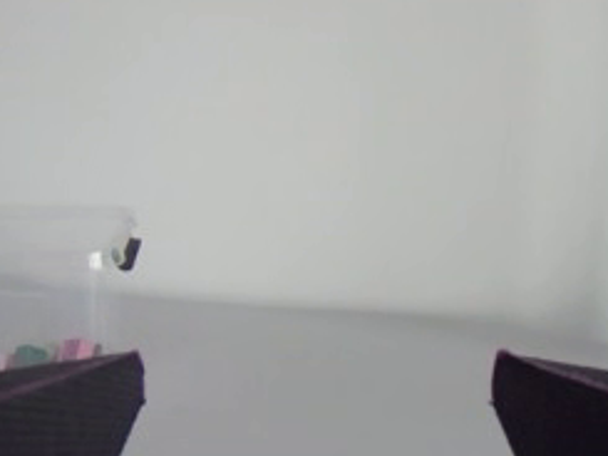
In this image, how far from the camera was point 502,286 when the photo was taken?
80.7 centimetres

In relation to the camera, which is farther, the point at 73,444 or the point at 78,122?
the point at 78,122

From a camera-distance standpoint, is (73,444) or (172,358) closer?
(73,444)

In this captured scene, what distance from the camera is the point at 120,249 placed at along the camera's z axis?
43.7 cm

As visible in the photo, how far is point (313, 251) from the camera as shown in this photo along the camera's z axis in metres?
0.82

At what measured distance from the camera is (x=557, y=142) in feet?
2.48

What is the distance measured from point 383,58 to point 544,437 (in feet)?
2.39

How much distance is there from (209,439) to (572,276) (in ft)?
1.97

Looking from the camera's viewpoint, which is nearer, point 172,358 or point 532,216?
point 172,358

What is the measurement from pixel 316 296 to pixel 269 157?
21.5 centimetres

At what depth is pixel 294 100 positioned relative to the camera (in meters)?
0.77

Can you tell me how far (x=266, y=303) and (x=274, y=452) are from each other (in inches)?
15.17

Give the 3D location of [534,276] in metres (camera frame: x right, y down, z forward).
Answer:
(0.347, 0.074, 0.800)

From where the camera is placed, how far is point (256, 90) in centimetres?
77.5

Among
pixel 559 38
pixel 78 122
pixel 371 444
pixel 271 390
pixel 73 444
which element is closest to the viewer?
pixel 73 444

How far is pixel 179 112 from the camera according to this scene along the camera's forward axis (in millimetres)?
789

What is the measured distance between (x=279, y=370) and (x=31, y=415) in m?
0.57

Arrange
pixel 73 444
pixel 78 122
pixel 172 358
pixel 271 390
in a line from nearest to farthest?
pixel 73 444
pixel 271 390
pixel 172 358
pixel 78 122

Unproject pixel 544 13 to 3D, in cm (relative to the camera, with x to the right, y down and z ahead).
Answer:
(34.4, -30.9, 71.8)

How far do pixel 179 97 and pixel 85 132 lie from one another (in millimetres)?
161

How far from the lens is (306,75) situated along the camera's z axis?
765 millimetres

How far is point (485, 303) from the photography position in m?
0.81

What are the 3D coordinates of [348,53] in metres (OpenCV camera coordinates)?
(0.061, -0.242, 0.754)
